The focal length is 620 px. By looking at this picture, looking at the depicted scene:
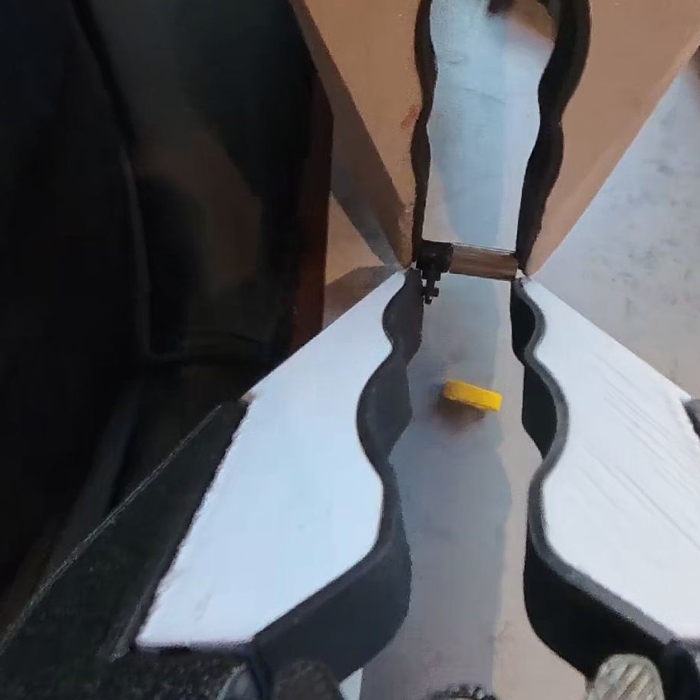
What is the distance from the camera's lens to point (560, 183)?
11.7 cm

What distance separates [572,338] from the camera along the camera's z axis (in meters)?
0.104

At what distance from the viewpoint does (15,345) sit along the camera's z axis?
0.164 meters

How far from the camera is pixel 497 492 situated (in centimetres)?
15.8

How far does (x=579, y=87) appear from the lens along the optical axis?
0.104m

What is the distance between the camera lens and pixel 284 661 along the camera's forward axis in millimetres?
67

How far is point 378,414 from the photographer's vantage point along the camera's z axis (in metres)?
0.099

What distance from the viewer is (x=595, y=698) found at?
2.20 inches

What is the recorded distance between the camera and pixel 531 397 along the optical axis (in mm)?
103
